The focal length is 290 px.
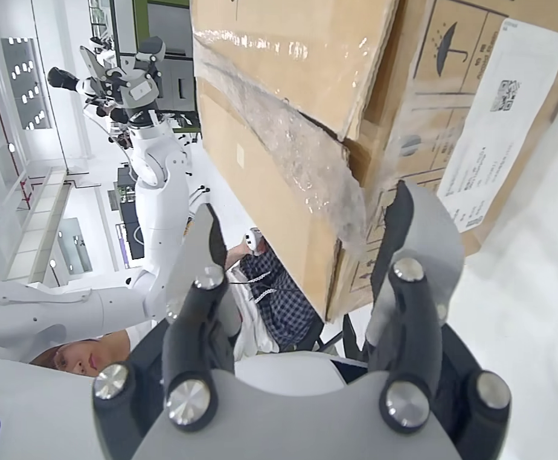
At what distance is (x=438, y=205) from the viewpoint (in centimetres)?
9.3

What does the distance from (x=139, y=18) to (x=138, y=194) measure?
1.173 metres

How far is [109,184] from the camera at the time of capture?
224.08 inches

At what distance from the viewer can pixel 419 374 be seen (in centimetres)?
6.2

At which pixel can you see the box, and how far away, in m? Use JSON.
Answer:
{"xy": [296, 7], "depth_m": 0.129}

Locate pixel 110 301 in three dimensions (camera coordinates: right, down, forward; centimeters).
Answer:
(-32.5, 13.8, 59.2)

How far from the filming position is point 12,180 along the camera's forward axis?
5551mm

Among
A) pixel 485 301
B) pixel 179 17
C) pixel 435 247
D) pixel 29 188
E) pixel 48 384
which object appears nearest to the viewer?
pixel 435 247

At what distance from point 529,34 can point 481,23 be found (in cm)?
4.0

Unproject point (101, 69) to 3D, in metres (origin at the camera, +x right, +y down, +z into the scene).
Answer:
(-0.294, -0.262, 0.469)

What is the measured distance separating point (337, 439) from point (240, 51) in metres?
0.224

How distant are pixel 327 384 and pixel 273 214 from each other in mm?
364

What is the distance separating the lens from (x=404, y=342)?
67mm

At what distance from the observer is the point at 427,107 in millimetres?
110

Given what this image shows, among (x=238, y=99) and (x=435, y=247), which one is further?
(x=238, y=99)

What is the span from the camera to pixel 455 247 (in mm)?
82

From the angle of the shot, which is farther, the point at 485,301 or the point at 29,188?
the point at 29,188

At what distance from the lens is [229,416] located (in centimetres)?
6.1
